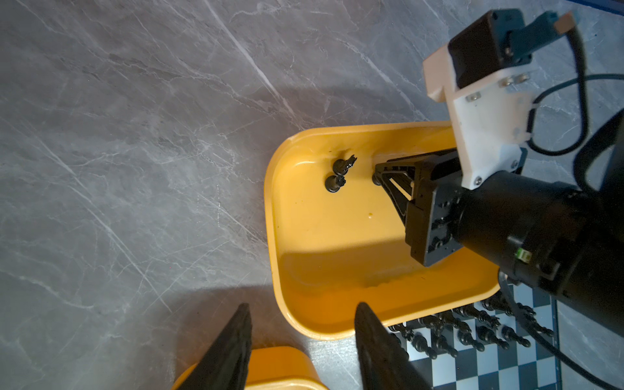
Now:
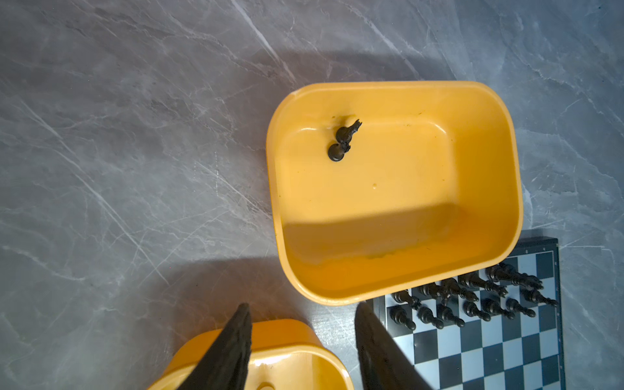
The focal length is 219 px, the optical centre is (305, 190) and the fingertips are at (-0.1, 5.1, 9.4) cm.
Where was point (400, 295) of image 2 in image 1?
[395, 326]
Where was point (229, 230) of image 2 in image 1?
[229, 260]
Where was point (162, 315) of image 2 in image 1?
[165, 341]
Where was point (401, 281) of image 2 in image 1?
[397, 314]
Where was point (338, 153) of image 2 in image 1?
[334, 186]
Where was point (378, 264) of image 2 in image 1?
[373, 293]
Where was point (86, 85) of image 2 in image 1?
[99, 125]
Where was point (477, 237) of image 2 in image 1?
[470, 267]
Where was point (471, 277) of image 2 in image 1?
[466, 307]
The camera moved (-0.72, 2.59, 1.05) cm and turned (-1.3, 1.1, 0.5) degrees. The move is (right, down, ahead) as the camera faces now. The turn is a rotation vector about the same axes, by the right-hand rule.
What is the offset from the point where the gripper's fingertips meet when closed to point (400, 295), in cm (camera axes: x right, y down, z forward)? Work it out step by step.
In image 1: (395, 326)
Lens distortion: small, but non-square pixels can throw off triangulation
Depth ≈ 23.0 cm
Right of the camera ≈ 10.0 cm
Down from the camera ≈ 10.3 cm
Offset = (right, down, depth) - fingertips = (10.0, 10.3, 23.0) - (-0.1, 5.1, 9.4) = (10.1, 5.2, 13.6) cm
If I closed now, would that point be between the fingertips? no
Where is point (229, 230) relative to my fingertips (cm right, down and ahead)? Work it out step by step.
In image 1: (229, 260)
Lens distortion: small, but non-square pixels can throw off triangulation
Depth ≈ 21.6 cm
Right of the camera ≈ -7.5 cm
Down from the camera ≈ 3.7 cm
Offset = (right, down, depth) - fingertips = (-7.5, 3.7, 21.6) - (-0.1, 5.1, 9.4) = (-7.4, -1.4, 12.2) cm
If I closed now, would that point be between the fingertips? no
